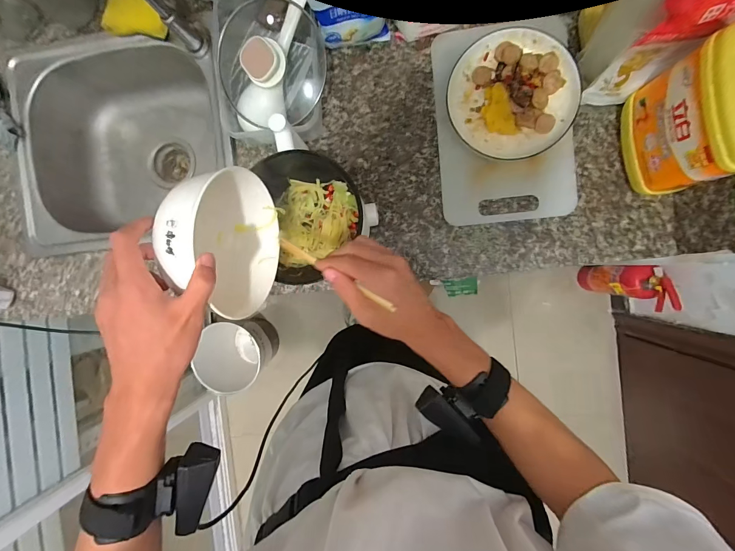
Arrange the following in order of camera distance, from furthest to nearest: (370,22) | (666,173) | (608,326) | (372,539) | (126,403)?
(608,326)
(370,22)
(666,173)
(126,403)
(372,539)

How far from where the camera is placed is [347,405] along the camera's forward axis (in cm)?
46.6

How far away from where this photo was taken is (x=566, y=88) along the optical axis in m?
0.500

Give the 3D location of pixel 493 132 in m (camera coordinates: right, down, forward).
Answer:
(0.195, -0.222, 0.528)

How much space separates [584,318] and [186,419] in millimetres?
1645

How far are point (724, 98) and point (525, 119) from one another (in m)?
0.210

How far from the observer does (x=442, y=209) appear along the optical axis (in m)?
0.555

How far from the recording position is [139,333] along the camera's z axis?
0.901 ft

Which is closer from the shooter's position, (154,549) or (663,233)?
(154,549)

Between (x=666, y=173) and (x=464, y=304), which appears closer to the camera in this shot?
(x=666, y=173)

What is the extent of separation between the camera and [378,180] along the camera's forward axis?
0.555 meters

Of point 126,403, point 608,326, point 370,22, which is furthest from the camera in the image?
point 608,326

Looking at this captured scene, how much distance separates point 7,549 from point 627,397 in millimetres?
1878

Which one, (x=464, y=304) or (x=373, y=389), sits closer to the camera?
(x=373, y=389)

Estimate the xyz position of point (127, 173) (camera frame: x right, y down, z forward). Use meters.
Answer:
(-0.525, -0.224, 0.748)

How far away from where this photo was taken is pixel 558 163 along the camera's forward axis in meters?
0.519

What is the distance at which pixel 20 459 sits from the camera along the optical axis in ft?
2.247

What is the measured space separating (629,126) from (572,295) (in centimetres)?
109.7

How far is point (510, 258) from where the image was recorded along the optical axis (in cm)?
54.5

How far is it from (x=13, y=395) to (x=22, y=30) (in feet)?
2.263

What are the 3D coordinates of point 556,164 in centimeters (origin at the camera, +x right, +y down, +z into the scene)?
(28.8, -17.0, 51.9)

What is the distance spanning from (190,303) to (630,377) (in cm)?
162.7

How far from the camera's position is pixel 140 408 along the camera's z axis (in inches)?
10.60
